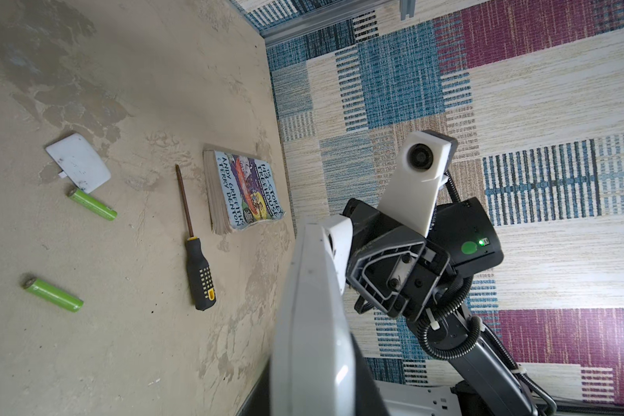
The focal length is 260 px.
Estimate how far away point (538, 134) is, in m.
0.60
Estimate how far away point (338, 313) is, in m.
0.06
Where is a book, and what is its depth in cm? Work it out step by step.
Pixel: (241, 186)
Endpoints: (238, 154), (249, 225)
Size in the image = √((249 − 238)² + (225 − 154)²) = 72 px
Actual size ≈ 12.4 cm
Distance = focal length × actual size / size in the image = 260 × 12.4 / 72 = 44.8 cm
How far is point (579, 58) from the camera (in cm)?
56.8
